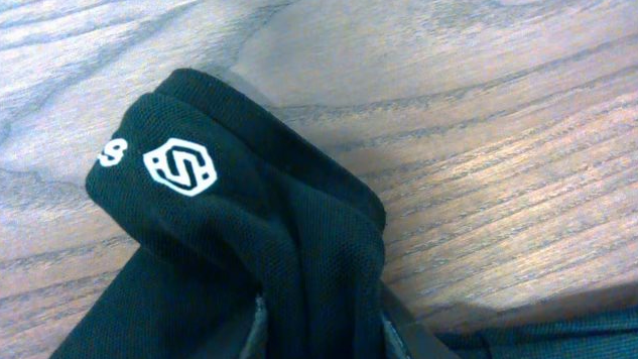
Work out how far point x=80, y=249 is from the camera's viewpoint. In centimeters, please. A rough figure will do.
11

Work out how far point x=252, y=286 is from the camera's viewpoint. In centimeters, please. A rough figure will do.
10

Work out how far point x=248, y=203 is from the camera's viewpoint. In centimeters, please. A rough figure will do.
10

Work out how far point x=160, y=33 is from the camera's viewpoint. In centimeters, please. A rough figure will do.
13

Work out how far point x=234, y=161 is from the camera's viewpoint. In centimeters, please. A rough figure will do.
10

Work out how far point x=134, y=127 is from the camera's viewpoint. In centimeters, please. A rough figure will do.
10

